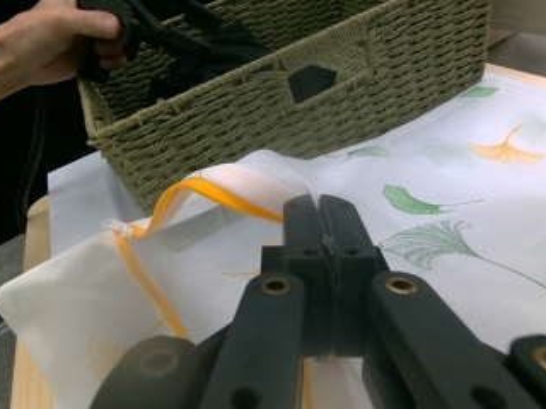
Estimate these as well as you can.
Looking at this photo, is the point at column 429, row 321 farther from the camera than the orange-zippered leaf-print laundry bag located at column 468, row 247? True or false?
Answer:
False
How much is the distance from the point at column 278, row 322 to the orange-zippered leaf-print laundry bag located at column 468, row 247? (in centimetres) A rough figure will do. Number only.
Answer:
23
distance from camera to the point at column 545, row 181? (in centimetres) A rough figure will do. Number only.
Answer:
27
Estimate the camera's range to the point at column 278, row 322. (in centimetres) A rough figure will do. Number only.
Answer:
6
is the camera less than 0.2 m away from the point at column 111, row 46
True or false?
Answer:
False
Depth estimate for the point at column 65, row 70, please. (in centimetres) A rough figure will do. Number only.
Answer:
37
